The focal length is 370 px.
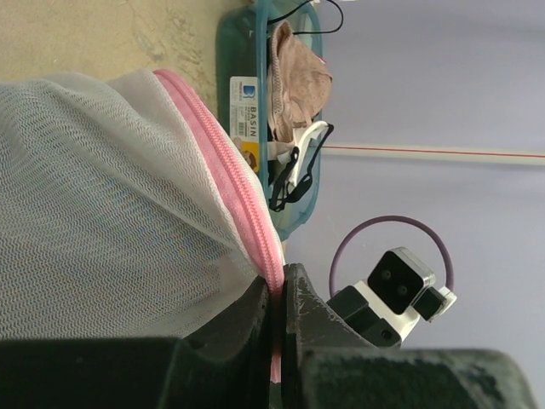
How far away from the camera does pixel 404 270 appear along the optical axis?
0.28 meters

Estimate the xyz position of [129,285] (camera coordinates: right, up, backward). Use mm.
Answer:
(-58, -33, -153)

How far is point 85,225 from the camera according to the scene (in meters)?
0.15

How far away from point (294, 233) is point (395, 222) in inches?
9.16

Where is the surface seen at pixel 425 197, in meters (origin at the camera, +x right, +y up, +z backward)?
(0.325, 0.015, -0.751)

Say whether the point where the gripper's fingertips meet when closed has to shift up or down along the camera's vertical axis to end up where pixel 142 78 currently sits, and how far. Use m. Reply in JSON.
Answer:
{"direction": "up", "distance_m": 0.075}

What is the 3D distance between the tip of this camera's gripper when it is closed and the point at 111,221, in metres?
0.07

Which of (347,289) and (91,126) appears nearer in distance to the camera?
(91,126)

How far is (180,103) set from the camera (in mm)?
137

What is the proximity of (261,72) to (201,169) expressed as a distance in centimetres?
35.9

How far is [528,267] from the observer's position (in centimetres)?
66.3

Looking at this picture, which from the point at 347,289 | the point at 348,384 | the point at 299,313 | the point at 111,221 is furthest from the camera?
the point at 347,289

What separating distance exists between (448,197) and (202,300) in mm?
702

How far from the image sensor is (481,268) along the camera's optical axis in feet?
2.28

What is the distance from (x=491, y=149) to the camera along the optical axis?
708 millimetres

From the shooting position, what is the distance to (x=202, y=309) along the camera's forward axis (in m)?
0.16

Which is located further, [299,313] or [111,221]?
[111,221]

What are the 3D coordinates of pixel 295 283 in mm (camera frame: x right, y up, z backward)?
(8, -26, -121)

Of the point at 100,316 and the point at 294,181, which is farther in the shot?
the point at 294,181

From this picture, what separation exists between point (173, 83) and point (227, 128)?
0.38 meters

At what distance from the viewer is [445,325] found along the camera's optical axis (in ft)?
2.34

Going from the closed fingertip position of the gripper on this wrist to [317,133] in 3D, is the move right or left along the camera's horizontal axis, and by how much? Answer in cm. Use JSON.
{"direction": "right", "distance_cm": 6.7}

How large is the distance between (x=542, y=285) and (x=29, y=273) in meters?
0.80

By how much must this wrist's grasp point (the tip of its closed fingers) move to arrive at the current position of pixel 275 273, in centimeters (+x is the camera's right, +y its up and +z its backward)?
(-0.4, 0.4, 2.6)

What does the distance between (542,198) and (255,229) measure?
76.0 cm

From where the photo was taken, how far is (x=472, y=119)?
72.8 centimetres

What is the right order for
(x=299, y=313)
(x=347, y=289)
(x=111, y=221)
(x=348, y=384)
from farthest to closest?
1. (x=347, y=289)
2. (x=111, y=221)
3. (x=299, y=313)
4. (x=348, y=384)
